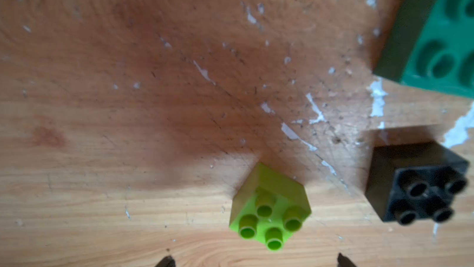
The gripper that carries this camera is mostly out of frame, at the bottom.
As shown by the wrist cam, the gripper reaches the small studded lime green brick in aim by moving up.
For the fingers to line up with the small studded lime green brick, the hand should shift 0.8 cm right.
